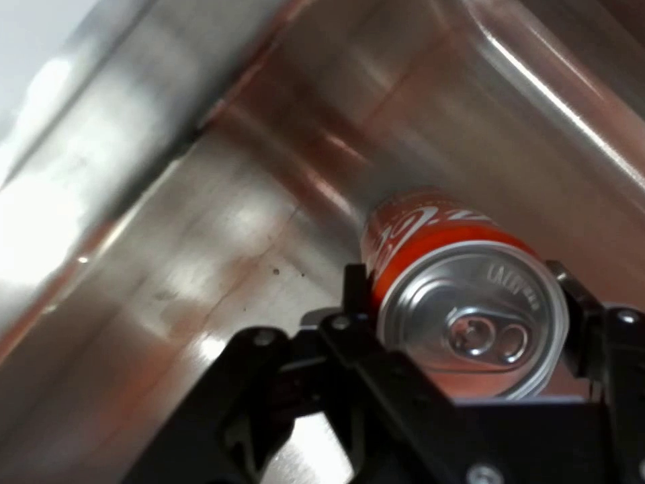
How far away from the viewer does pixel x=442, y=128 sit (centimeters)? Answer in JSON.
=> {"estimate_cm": 20.0}
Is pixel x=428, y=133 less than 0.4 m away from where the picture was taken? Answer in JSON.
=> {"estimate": true}
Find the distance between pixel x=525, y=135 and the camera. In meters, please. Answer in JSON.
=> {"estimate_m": 0.198}
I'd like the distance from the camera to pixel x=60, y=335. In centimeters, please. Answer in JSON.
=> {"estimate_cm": 20.3}
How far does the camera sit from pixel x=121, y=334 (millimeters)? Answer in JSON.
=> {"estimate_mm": 211}
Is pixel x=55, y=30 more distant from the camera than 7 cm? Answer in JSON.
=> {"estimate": true}
